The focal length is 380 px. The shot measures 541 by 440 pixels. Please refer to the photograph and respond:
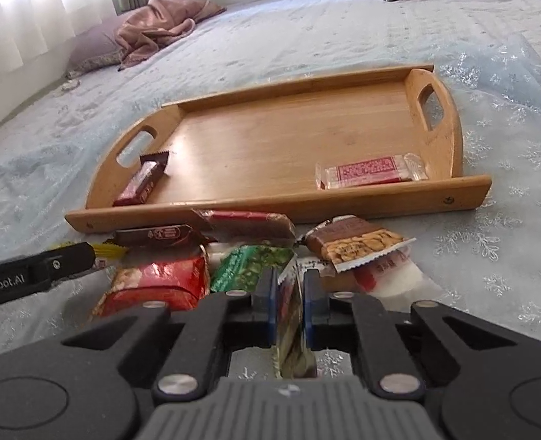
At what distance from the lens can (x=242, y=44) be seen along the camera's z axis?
0.823m

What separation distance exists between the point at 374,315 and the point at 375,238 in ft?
0.455

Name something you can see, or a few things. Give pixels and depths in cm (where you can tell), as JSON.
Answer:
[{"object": "green pea pack", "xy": [249, 267], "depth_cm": 21.8}, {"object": "red bag", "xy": [157, 284], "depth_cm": 22.1}, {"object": "nut bar", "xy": [356, 246], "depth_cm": 21.1}, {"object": "gold snack packet", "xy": [292, 333]}, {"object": "red chocolate bar", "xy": [142, 181], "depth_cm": 36.0}, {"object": "wooden tray", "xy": [275, 143], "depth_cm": 38.2}]

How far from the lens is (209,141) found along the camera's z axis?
0.425m

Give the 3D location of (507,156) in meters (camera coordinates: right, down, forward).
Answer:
(0.199, -0.049, 0.274)

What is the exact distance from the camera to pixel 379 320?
81 millimetres

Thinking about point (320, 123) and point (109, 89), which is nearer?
point (320, 123)

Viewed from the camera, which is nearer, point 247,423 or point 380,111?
point 247,423

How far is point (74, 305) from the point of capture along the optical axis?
0.274 metres

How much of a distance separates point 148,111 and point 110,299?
0.397m

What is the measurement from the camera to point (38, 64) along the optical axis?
1.123 meters

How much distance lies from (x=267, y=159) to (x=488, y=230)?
0.210 meters

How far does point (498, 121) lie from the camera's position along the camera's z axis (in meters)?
0.314

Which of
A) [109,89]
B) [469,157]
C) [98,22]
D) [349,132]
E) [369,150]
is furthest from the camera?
[98,22]

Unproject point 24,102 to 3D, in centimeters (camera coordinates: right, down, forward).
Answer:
(-87.7, -38.8, 109.7)

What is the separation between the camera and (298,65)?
56.5 centimetres

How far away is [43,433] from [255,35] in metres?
0.982

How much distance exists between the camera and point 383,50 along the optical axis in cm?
54.6
